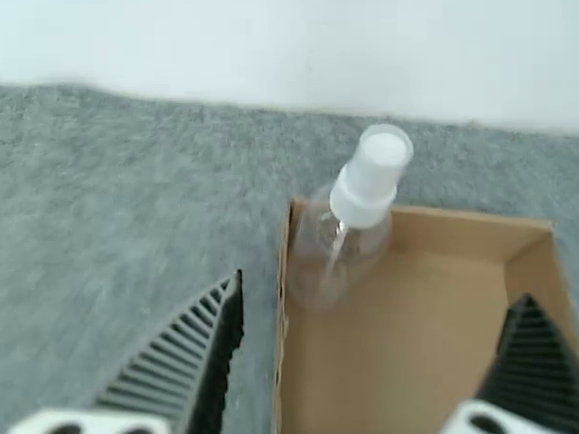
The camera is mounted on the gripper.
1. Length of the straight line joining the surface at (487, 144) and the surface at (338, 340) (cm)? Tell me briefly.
Roughly 22.0 centimeters.
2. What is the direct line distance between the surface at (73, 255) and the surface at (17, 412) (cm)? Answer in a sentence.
They're about 10.0 centimeters apart.
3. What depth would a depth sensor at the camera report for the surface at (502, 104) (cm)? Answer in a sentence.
That's 38.3 centimeters.
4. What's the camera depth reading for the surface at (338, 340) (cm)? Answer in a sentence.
The surface at (338, 340) sits about 29.2 centimeters away.
